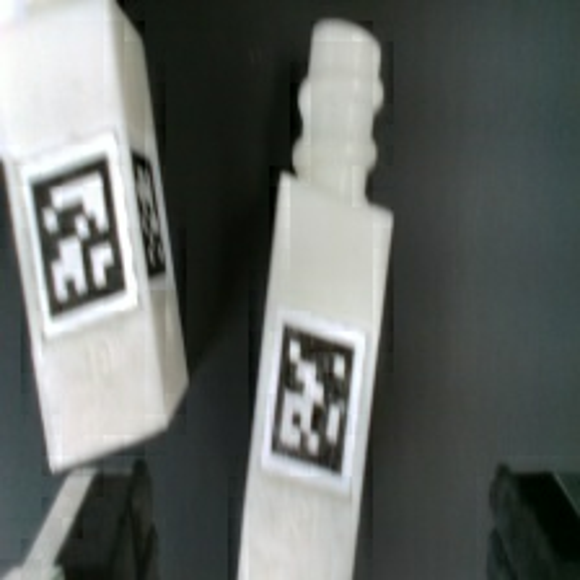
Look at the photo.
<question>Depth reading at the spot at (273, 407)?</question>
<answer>4.2 in</answer>
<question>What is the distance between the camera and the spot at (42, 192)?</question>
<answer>3.9 in</answer>
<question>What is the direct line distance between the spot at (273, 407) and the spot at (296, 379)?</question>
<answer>0.3 in</answer>
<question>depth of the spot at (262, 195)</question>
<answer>5.3 in</answer>
